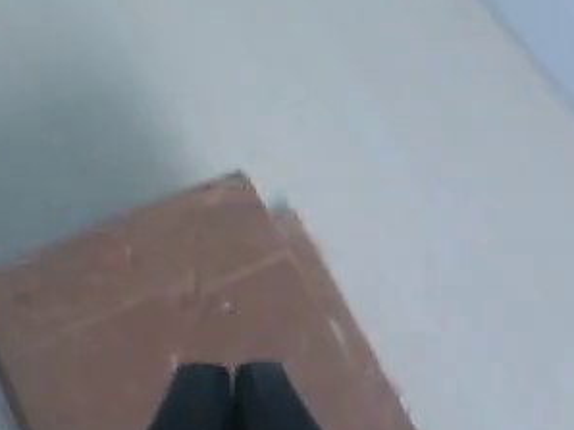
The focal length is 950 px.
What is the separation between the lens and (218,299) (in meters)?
0.43

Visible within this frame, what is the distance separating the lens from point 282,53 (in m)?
0.63

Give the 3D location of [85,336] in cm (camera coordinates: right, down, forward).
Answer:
(-8.8, 5.3, 41.2)

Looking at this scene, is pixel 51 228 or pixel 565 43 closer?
pixel 51 228

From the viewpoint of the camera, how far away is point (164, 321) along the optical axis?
42.1cm

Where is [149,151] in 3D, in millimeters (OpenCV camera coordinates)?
(-85, -39, 582)

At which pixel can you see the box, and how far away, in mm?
(120, 295), 422 mm

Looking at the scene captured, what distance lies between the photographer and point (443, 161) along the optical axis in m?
0.61

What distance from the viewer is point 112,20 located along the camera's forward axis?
0.62 meters

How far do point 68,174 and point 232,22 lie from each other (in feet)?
0.52

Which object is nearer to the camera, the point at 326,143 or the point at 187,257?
the point at 187,257

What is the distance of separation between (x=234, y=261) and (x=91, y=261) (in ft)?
0.21

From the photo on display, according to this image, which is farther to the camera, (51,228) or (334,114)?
(334,114)

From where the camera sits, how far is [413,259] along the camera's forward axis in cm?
58.0

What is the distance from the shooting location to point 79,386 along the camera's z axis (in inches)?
15.85

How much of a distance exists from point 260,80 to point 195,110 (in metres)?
0.05

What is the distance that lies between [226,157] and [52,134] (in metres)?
0.11

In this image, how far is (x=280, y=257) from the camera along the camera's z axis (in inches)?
17.44
